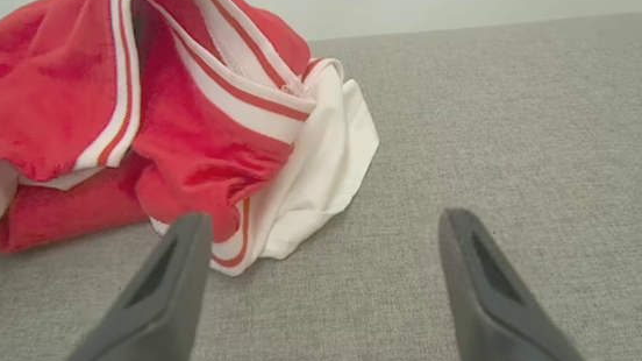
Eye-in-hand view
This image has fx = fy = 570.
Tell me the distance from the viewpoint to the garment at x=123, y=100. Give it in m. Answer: Roughly 0.223 m.
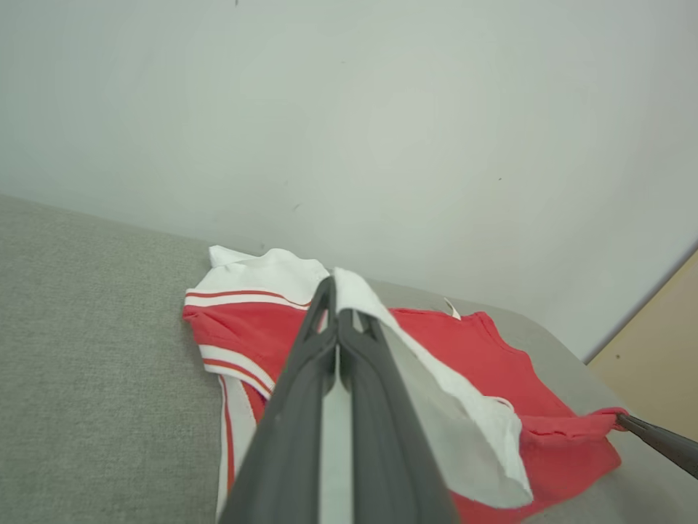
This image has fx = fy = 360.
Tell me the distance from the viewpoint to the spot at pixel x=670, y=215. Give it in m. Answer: Roughly 1.012 m.
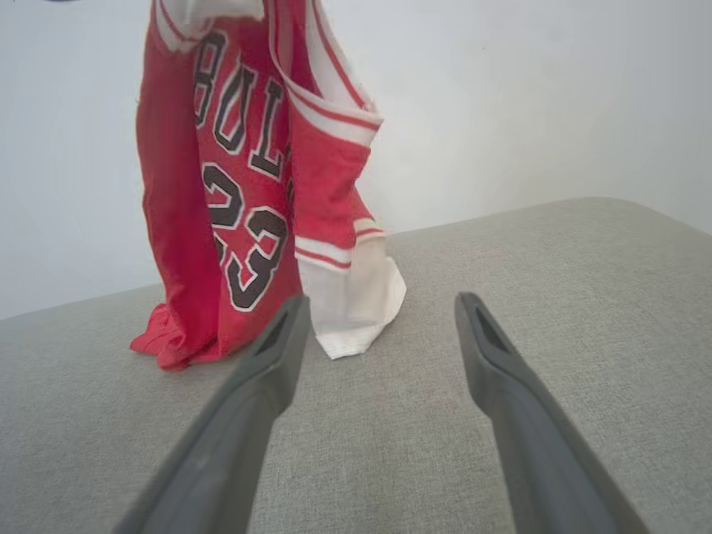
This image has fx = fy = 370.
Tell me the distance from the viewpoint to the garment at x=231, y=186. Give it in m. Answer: Roughly 0.240 m.
